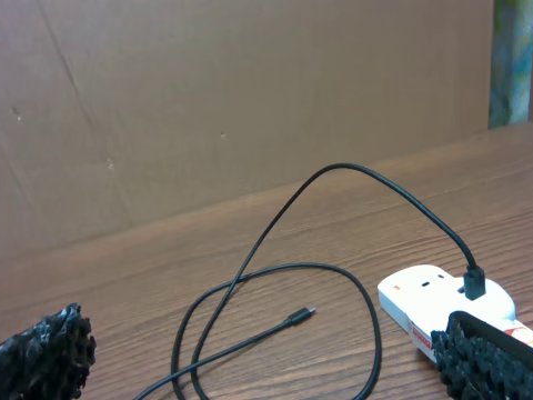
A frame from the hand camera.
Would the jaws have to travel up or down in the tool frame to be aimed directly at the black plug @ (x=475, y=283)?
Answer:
Down.
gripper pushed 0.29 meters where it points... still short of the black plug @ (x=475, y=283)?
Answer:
No.
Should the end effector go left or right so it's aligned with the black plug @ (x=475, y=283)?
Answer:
right
